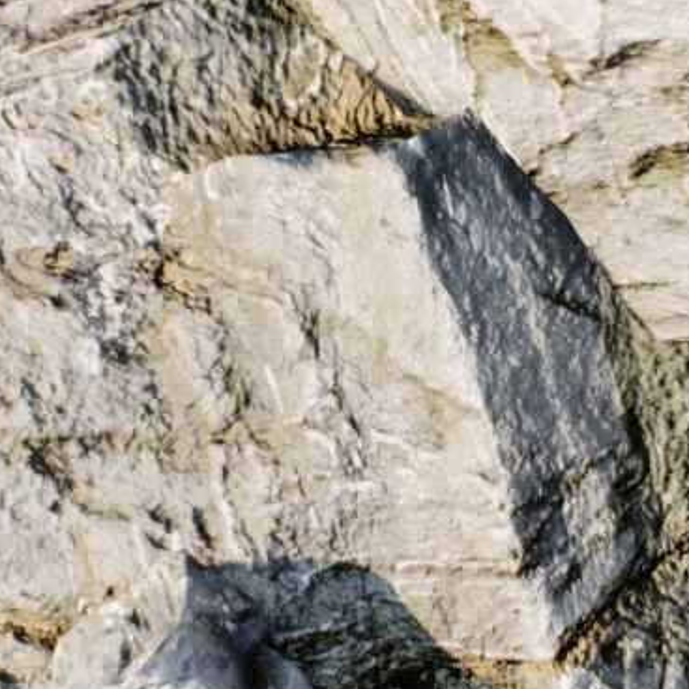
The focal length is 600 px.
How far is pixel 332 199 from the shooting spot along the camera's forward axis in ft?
18.1

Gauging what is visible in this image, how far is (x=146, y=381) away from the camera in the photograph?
6622 millimetres

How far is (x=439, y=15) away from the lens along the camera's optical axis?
4774mm

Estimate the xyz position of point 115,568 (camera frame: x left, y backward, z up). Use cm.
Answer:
(246, -692, -243)

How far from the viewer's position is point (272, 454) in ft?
21.5

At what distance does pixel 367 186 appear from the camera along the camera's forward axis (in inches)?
211

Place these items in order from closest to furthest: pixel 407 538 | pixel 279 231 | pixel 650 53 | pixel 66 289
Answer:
pixel 650 53
pixel 279 231
pixel 407 538
pixel 66 289

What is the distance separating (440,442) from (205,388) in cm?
258

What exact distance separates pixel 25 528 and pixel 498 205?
6144 millimetres

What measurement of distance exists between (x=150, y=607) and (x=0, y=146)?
4.99m

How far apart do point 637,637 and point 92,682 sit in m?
5.55

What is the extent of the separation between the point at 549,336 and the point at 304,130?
127 inches

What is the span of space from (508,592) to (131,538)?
4041mm

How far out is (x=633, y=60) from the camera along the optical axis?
159 inches

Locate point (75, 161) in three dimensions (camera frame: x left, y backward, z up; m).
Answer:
(2.72, -6.40, 1.89)

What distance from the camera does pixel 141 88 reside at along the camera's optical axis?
6203 mm

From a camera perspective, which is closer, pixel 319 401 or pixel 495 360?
pixel 495 360

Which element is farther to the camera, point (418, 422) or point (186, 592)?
point (186, 592)

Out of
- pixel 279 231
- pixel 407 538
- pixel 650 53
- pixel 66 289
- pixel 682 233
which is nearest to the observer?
pixel 650 53

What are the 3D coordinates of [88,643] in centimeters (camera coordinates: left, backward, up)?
(263, -670, -312)

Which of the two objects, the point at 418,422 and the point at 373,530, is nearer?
the point at 418,422

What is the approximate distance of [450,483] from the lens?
229 inches

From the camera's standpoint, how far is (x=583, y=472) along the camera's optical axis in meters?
5.90
